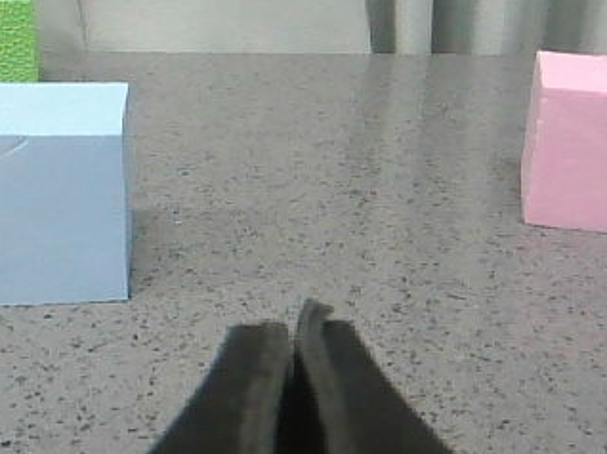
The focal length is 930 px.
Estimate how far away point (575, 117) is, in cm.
36.6
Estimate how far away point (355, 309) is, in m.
0.317
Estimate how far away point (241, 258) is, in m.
0.350
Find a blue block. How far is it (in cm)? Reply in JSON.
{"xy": [27, 157], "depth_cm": 29.6}
